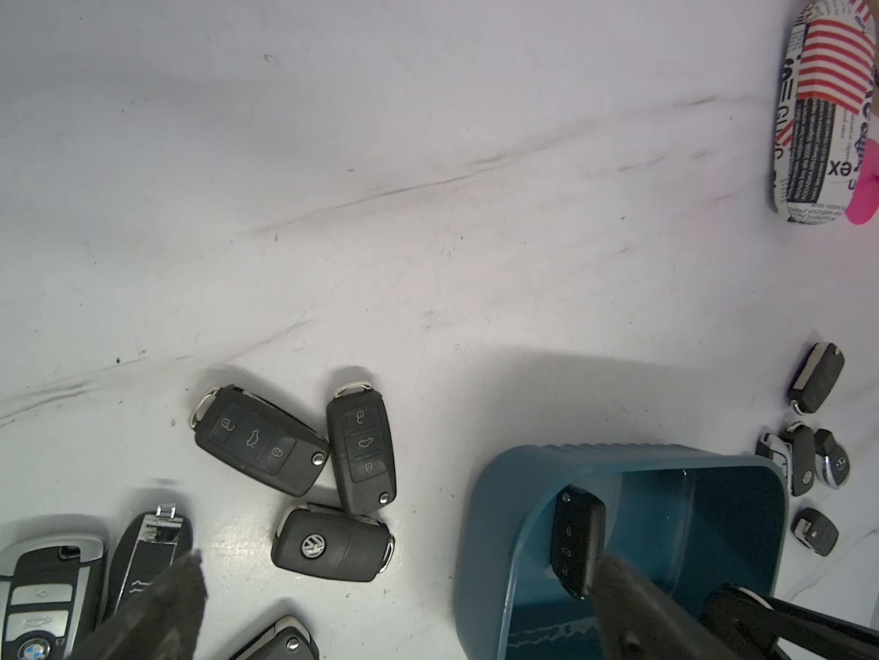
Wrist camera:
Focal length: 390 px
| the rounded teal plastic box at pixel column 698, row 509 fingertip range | 350 mm |
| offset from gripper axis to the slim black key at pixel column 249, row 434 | left by 66 mm and down by 33 mm |
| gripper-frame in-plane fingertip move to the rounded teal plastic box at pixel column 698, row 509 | right by 258 mm and down by 167 mm |
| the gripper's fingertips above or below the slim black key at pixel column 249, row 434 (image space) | below |
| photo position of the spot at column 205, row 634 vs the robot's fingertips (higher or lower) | lower |
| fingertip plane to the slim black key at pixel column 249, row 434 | 91 mm |
